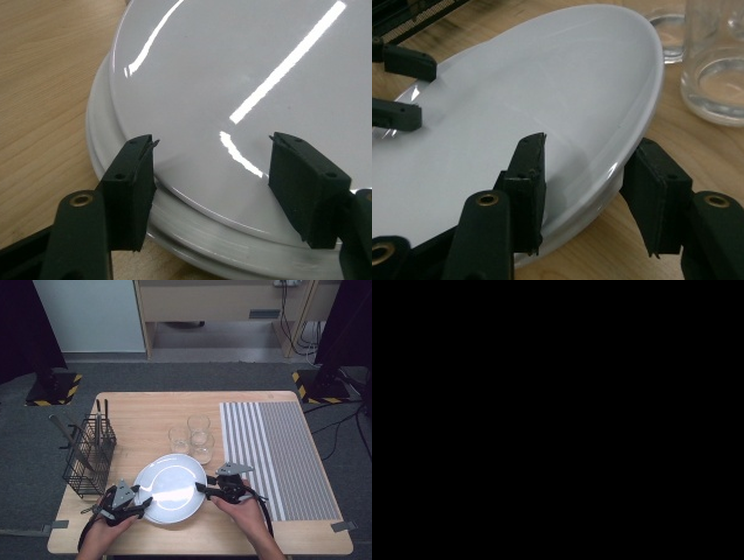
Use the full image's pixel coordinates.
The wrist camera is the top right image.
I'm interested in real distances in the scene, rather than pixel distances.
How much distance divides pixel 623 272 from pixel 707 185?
6.4 centimetres

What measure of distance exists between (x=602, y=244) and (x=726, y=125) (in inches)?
4.07

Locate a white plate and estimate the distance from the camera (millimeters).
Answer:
(517,101), 199 millimeters

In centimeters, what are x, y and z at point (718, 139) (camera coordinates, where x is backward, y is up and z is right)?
(-15.7, 0.0, 9.5)

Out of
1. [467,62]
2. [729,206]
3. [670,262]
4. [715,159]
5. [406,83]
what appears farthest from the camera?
[406,83]

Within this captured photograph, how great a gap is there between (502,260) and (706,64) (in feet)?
0.51

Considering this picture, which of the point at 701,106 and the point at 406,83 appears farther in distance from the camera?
the point at 406,83

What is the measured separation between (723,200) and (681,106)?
4.91 inches

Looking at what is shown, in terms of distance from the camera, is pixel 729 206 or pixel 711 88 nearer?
pixel 729 206

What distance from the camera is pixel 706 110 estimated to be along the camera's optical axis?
0.534 ft

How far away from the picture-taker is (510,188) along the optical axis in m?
0.07

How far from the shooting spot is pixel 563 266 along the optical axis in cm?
13.6

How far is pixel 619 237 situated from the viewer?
0.452 feet

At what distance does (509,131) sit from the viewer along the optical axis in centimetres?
18.6

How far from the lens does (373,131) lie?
0.21 metres

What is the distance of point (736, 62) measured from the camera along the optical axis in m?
0.15

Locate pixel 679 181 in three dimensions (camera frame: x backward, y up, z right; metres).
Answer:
(-0.068, -0.011, 0.031)

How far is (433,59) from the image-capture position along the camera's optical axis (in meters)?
0.22
